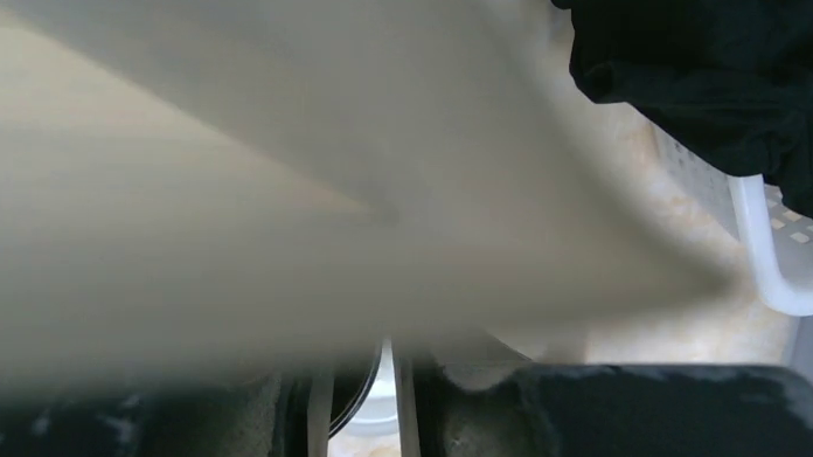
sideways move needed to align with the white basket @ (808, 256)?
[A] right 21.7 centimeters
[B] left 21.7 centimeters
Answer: A
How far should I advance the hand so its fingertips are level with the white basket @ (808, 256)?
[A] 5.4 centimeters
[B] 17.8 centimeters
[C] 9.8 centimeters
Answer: A
